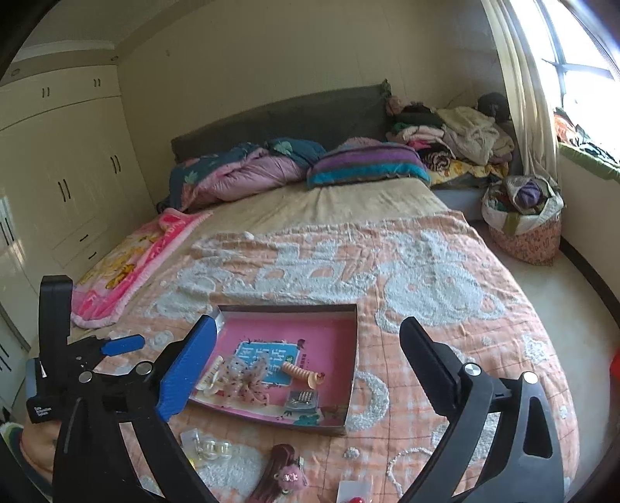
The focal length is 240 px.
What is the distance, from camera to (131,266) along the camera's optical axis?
843 millimetres

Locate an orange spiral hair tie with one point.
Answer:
(301,373)

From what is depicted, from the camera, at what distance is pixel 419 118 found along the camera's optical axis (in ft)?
4.537

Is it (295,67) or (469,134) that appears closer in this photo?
(469,134)

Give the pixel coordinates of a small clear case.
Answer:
[301,397]

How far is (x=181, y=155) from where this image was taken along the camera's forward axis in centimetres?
205.5

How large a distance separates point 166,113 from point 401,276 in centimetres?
283.5

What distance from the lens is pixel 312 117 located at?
178.0 centimetres

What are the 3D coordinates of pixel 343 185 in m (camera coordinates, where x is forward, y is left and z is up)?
(1.164, -0.180, 0.351)

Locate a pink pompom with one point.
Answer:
(281,472)

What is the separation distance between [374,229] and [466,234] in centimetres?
28.4

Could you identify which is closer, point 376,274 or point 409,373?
point 409,373

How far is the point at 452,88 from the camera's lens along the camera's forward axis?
1477mm

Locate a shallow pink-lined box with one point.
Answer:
[351, 371]

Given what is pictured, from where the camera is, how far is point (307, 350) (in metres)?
0.385

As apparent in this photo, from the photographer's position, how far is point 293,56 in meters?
1.647

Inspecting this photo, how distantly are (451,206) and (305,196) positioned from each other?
97.2 cm

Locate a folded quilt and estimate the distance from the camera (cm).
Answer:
[271, 166], 130.3 cm

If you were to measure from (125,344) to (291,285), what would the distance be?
15.76 inches

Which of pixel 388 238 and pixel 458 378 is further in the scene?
pixel 388 238

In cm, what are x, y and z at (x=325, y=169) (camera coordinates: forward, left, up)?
(117.6, -9.0, 44.0)

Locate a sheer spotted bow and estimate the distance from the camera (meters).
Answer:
(248, 375), 0.331 meters

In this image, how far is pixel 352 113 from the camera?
1712mm
